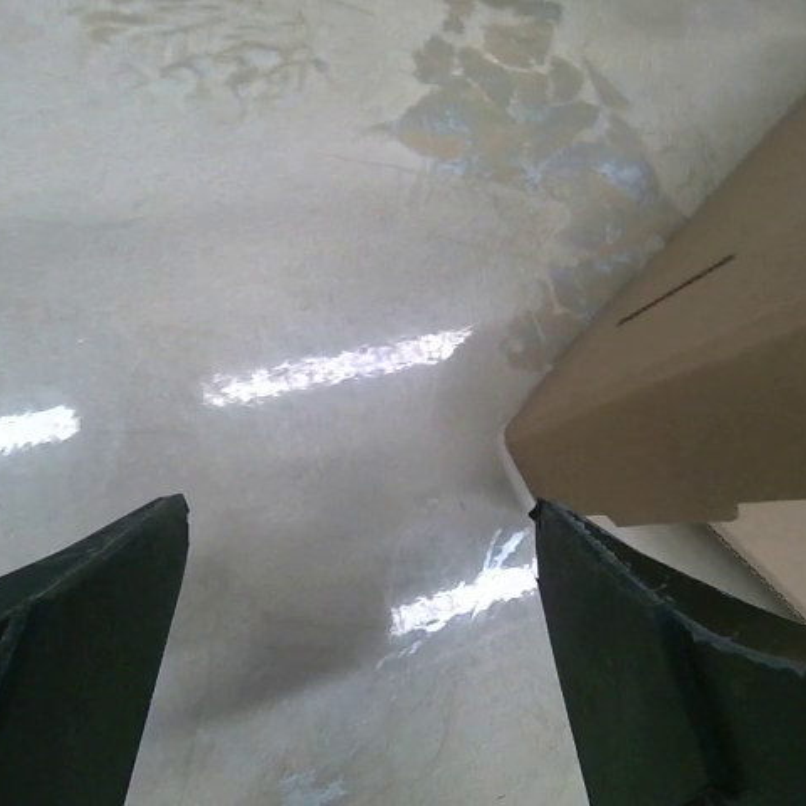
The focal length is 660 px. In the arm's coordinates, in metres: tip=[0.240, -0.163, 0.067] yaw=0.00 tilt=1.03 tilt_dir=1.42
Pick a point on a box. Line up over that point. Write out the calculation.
Box: at (748, 376)
Where the gripper would land: (321, 517)
Error right in the picture ~ 0.054 m
Error up in the picture ~ 0.023 m
Picture right, in the arm's axes = (cos(yaw), sin(yaw)) = (cos(0.00), sin(0.00)) = (1.000, 0.000)
Picture up, in the arm's axes = (-sin(yaw), cos(yaw)) = (0.000, 1.000)
Move = error right * picture right + error up * picture up = 0.054 * (1.000, 0.000) + 0.023 * (0.000, 1.000) = (0.054, 0.023) m
Target = tip + move = (0.240, -0.163) + (0.054, 0.023) = (0.294, -0.140) m
Distance to move = sqrt(0.054**2 + 0.023**2) = 0.059 m
Lined up to begin with (within 0.02 m)? 0.059 >= 0.02, so no
